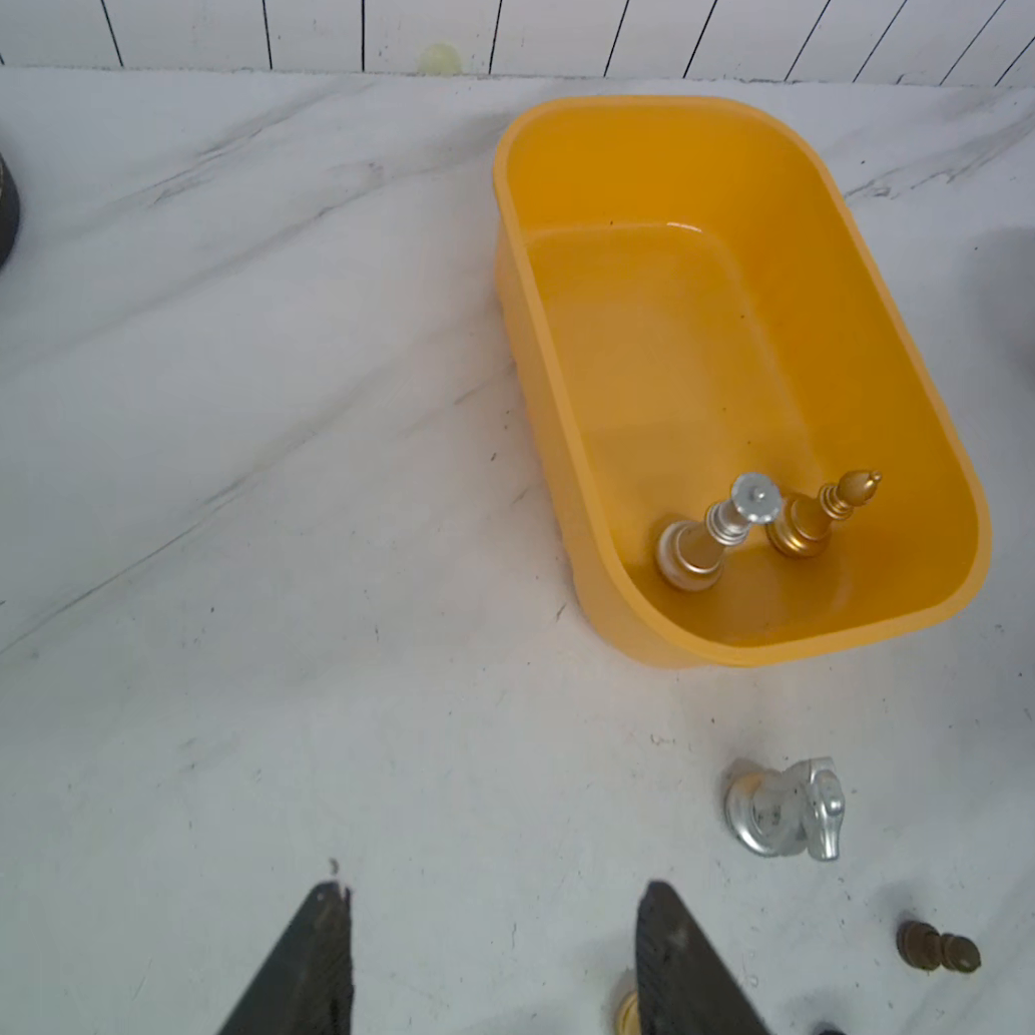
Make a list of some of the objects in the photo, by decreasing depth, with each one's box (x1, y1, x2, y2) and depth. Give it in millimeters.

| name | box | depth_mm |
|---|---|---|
| yellow plastic bin | [494, 96, 991, 667] | 351 |
| gold chess piece | [766, 470, 882, 558] | 296 |
| brown chess pawn | [898, 921, 981, 974] | 254 |

